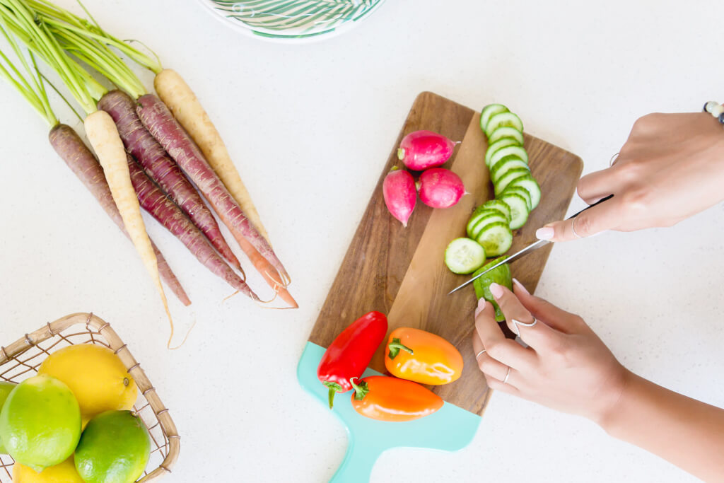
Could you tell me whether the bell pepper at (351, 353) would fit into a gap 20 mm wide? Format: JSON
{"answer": false}

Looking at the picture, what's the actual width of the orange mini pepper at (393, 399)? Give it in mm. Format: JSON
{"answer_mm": 39}

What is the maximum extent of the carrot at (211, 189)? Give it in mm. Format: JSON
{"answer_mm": 236}

